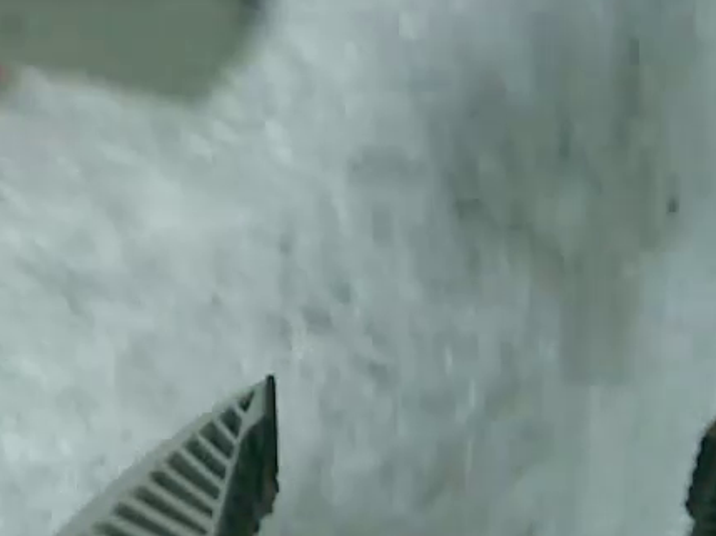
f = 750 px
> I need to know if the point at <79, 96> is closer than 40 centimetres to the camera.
Yes.
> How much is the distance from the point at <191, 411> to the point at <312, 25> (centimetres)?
11.1 centimetres.
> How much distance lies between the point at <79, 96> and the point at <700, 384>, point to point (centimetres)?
19.7 centimetres.
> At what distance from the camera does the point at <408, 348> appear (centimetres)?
22.0 centimetres.
